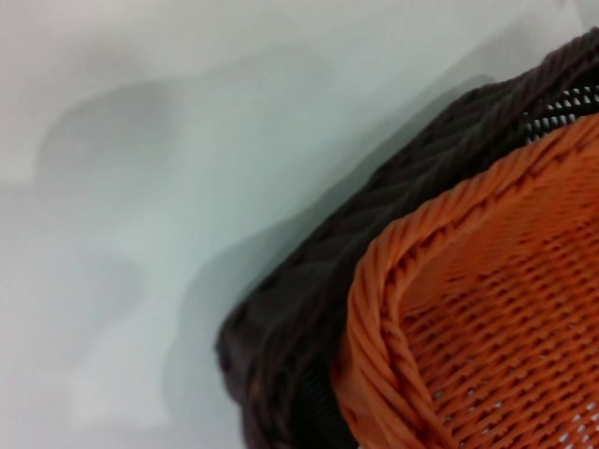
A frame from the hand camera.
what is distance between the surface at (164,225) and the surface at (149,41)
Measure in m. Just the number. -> 0.081
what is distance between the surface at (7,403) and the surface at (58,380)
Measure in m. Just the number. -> 0.021
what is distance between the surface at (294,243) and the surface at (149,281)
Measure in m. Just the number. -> 0.082
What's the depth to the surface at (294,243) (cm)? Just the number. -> 30.8
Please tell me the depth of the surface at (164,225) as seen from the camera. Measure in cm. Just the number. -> 26.2
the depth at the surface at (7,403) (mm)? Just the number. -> 233
